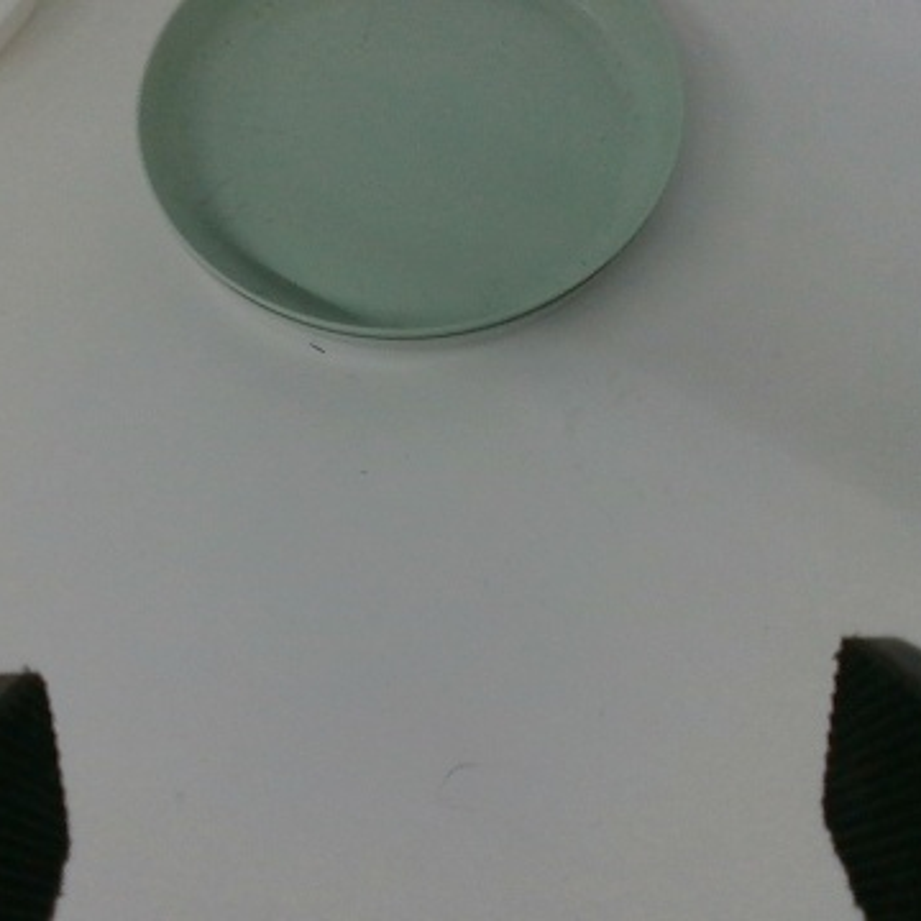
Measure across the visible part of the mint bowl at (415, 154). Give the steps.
Real size ≈ 18.0 cm
Opposite edges: (147, 170), (674, 170)
Size in the image = 674 − 147 = 527 px
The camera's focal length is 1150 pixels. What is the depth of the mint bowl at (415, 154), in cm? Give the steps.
Distance from the camera = focal length × real size / size in the image = 1150 × 18.0 / 527 = 39.3 cm
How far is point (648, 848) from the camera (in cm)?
31.9
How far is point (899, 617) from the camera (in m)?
0.344
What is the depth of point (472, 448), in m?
0.368
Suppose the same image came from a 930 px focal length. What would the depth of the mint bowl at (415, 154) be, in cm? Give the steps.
Distance from the camera = focal length × real size / size in the image = 930 × 18.0 / 527 = 31.8 cm
